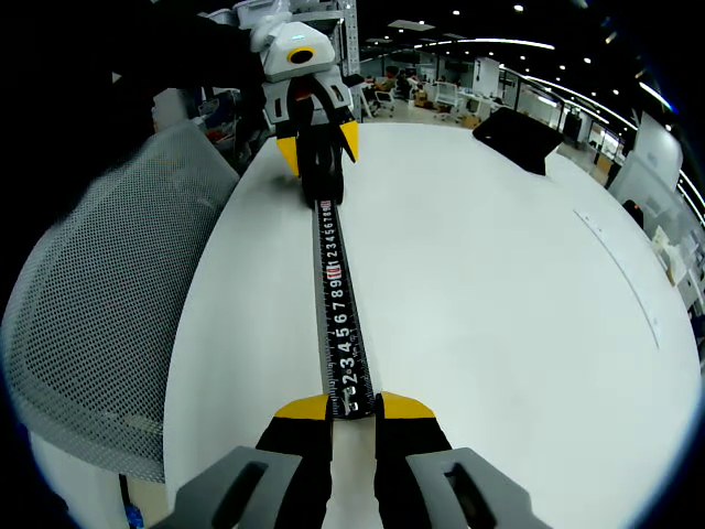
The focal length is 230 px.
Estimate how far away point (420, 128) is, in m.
0.473
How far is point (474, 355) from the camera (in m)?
0.139
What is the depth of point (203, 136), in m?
0.282
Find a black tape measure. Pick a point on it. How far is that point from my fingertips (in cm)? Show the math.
Where the fingertips would meet: pixel (361, 385), depth ~ 12.5 cm
Black tape measure: pixel (350, 391), depth ~ 11.7 cm
Forward = object depth - fingertip depth = 11.7 - 12.5 = -0.8 cm
Right of the fingertips ~ -0.6 cm
Down from the fingertips ~ 0.0 cm
Straight-line distance = sqrt(forward**2 + right**2 + down**2) = sqrt((-0.8)**2 + (-0.6)**2 + 0.0**2) = 1.0 cm
